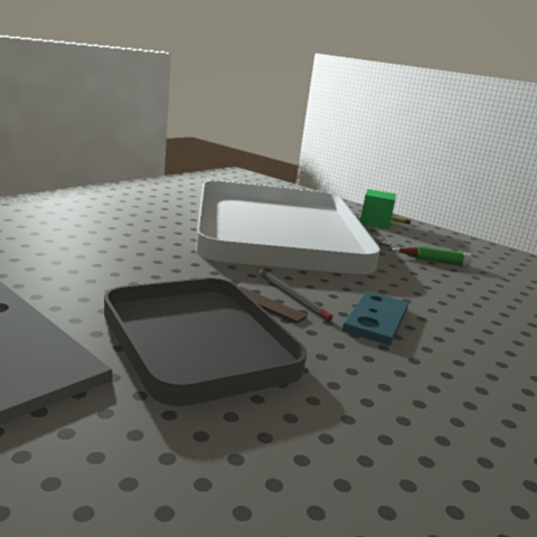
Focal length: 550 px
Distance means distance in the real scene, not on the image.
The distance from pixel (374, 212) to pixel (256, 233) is 8.2 inches.
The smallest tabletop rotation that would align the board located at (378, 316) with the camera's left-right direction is 67 degrees.
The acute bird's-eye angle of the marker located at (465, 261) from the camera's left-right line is 4 degrees.
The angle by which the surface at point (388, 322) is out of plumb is 90 degrees.
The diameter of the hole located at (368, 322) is 0.8 inches.
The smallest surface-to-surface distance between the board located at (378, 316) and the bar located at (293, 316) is 1.4 inches.
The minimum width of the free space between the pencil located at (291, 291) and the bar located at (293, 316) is 0.5 inches.
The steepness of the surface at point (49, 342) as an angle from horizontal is 0 degrees.
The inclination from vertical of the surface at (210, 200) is 89 degrees.
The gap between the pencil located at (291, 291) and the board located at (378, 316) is 0.5 inches.
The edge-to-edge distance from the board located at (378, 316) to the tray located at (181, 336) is 2.7 inches.
